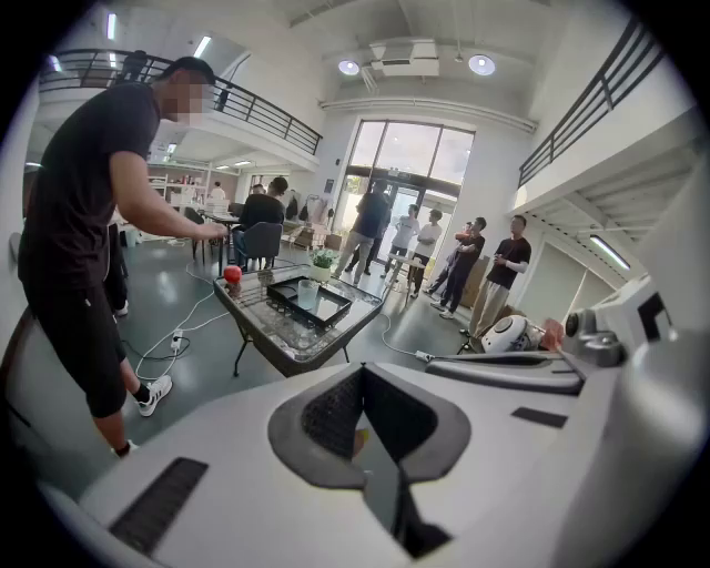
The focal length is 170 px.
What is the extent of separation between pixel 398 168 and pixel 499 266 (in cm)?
381.4

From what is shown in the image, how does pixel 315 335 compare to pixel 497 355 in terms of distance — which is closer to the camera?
pixel 497 355

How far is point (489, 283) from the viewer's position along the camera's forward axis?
1970 mm

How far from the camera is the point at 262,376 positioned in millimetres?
897

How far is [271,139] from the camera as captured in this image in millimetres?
3142

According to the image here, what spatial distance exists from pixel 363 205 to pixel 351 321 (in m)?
2.148

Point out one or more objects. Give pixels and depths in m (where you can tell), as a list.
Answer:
- tray [334,312]
- cup [307,293]: 0.603 m

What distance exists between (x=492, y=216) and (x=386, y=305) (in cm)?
338.7

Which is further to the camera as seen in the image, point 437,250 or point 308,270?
point 437,250

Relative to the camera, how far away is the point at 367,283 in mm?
3110

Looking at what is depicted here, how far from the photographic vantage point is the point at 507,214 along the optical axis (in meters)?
2.934

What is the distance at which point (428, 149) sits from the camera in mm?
3625

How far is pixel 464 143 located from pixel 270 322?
560.4 centimetres

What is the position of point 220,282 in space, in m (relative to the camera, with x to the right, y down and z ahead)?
(-0.608, -0.003, 0.625)

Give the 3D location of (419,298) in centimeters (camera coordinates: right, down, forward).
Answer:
(121.7, 31.0, 311.8)

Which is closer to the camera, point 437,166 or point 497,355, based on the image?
point 497,355

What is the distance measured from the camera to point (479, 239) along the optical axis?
2.321m

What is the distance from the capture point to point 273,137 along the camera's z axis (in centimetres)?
316.6
